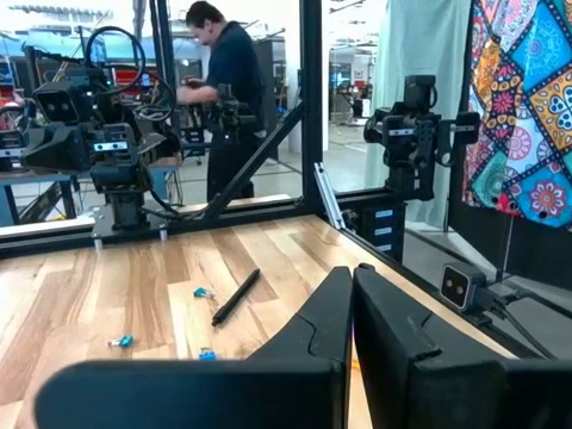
If I'm looking through this camera, how far away is point [113, 317]?
Answer:
488 millimetres
Estimate the distance that separates point [389, 222] and point [472, 184].
Answer:
1630 millimetres
the depth at point [244, 316]?
Answer:
477 millimetres
In this image, is point [120, 284] over 1100 millimetres away from the camera? Reply YES or NO.
Answer:
NO
What is the true 3D distance from point [120, 284] to point [244, 316]?
Answer:
210 millimetres
I'd like to know how much farther point [522, 44] is than point [389, 222] from where the camera is.
Answer:
908 millimetres
